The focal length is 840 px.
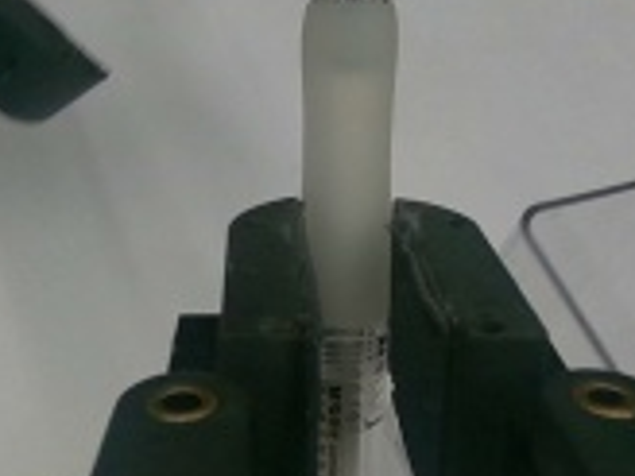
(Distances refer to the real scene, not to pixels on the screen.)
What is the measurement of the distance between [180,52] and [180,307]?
0.373 ft

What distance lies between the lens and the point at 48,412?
0.233m

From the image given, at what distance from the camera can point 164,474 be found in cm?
6.2

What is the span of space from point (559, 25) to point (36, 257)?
0.258 m

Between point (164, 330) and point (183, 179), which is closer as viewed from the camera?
point (164, 330)

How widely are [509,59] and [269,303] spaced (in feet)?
1.012

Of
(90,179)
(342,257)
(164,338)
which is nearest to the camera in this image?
(342,257)

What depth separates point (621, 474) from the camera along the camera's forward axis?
0.207ft

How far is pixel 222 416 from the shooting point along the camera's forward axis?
69 millimetres

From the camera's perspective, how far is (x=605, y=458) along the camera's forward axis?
0.065 metres

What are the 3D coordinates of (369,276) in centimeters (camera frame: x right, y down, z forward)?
(0.6, 0.4, 9.7)

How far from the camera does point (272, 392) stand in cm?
7.7

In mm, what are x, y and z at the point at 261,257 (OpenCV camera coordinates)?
(-6, 2, 91)

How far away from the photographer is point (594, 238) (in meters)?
0.318

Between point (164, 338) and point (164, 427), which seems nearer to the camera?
point (164, 427)

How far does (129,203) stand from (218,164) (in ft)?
0.118

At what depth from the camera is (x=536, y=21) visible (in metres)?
0.386
